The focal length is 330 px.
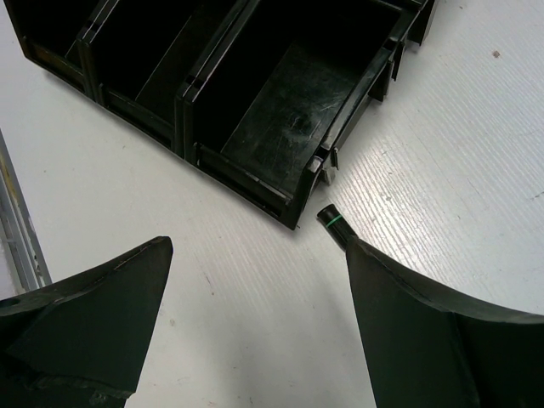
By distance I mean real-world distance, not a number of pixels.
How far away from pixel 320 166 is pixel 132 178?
8.53 inches

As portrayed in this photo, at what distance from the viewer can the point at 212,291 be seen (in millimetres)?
309

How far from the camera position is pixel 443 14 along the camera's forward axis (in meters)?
0.30

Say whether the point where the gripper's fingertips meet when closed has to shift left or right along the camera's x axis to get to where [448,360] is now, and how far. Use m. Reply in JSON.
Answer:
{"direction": "right", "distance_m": 0.041}

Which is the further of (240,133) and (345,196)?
(240,133)

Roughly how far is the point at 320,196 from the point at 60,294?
241mm

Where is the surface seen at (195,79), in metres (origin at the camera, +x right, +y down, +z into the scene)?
(-0.060, -0.101, 0.258)

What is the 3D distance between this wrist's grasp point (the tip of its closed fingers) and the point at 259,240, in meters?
0.16

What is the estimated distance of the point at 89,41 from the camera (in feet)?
0.95

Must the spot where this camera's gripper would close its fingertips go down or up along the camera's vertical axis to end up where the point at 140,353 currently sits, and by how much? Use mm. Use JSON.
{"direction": "down", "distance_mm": 35}

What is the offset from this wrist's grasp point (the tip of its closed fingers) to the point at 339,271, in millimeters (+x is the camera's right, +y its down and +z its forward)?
(64, 37, 137)

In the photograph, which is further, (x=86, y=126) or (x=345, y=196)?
(x=86, y=126)

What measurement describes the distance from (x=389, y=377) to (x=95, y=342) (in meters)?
0.08

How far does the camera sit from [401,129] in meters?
0.29

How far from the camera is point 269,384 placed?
28.4cm

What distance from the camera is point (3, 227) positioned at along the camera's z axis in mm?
376

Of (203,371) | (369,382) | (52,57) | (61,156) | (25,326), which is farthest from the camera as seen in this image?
(61,156)

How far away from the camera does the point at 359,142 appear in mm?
301

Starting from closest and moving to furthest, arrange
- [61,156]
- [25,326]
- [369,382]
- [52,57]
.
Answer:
1. [25,326]
2. [369,382]
3. [52,57]
4. [61,156]

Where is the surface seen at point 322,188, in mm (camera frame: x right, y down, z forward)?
(46, -19, 302)

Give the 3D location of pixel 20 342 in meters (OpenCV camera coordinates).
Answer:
(-0.047, 0.025, 0.062)

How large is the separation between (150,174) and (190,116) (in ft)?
0.35

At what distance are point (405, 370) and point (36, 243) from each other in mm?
404

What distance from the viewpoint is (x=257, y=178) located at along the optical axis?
0.27 metres

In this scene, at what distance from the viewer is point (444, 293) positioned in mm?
86

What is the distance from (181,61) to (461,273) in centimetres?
33.8

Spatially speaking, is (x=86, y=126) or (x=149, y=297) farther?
(x=86, y=126)
